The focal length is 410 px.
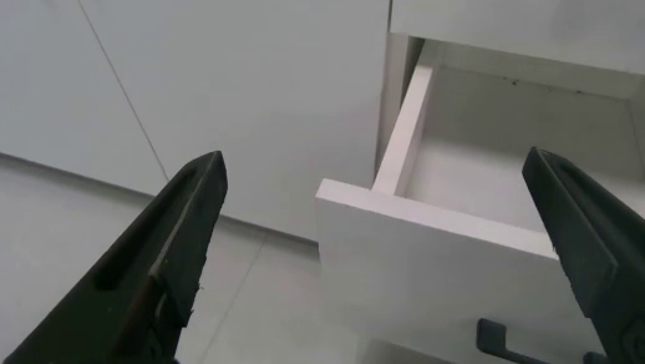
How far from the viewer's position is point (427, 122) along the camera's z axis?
556mm

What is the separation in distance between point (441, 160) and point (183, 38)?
34.5 cm

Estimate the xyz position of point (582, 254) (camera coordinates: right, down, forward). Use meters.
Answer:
(0.062, 0.017, 0.094)

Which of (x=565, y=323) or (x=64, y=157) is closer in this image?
(x=565, y=323)

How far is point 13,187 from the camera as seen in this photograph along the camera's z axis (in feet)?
3.20

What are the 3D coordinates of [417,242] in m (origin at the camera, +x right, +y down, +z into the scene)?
(0.063, 0.040, 0.267)

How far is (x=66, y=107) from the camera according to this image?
68.1 centimetres

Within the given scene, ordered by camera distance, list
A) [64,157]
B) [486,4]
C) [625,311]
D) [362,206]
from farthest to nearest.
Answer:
[64,157] > [486,4] > [362,206] > [625,311]

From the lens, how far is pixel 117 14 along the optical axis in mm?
492

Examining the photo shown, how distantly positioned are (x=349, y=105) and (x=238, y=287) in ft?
1.57

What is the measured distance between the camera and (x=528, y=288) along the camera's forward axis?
10.31 inches

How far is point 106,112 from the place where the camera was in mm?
655

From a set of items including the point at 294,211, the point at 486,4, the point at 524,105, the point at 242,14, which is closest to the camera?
the point at 486,4

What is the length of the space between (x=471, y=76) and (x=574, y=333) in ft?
1.39

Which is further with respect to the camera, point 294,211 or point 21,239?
point 21,239

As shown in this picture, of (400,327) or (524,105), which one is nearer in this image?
(400,327)

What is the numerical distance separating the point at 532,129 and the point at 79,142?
0.76 metres

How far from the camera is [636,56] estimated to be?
331 mm

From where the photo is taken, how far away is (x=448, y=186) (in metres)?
0.49

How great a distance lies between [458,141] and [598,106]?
0.732ft

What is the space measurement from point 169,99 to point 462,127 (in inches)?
15.96

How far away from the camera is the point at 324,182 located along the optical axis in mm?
276

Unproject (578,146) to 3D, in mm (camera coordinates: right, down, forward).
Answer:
(339, -47, 520)
